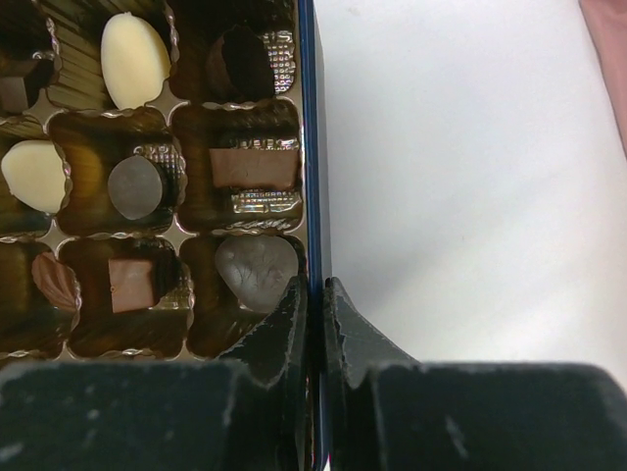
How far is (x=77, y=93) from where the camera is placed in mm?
173

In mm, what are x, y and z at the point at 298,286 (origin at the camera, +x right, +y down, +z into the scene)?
(-4, 15, 128)

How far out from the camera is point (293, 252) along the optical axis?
0.170 metres

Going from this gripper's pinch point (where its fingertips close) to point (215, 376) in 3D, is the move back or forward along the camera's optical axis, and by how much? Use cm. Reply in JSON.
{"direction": "back", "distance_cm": 11.6}

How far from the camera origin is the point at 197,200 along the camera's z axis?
0.168 meters

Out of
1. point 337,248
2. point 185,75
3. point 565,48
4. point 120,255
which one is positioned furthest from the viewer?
point 565,48

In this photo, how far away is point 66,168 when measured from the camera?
6.75 inches

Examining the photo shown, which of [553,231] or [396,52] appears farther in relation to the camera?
[553,231]

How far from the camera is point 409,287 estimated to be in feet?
0.825

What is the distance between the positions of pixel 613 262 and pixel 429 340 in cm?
14.1

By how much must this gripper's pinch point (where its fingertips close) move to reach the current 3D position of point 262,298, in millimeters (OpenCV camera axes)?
(-22, 9, 27)

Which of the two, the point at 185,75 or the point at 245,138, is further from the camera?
the point at 245,138

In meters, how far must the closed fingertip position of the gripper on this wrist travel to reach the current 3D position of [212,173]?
0.066

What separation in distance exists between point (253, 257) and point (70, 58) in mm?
107

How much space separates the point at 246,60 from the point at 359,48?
0.094 metres

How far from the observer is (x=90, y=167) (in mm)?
178

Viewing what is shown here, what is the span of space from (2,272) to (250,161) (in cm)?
11.7

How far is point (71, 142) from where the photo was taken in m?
0.172

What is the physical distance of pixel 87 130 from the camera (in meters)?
0.175

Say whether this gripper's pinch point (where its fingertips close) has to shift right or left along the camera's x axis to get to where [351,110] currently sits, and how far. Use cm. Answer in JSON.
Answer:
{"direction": "right", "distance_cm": 2.0}

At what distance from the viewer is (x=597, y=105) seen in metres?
0.269

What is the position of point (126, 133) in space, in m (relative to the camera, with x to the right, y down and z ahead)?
(-0.078, -0.042, 0.178)

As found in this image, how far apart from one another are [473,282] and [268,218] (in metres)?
0.147

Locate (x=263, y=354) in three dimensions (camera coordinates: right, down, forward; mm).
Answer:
(-9, 22, 80)

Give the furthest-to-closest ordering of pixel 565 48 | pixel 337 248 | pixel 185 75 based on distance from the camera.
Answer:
pixel 565 48 → pixel 337 248 → pixel 185 75

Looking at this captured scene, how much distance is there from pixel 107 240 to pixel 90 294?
0.023m

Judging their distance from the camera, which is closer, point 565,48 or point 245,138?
point 245,138
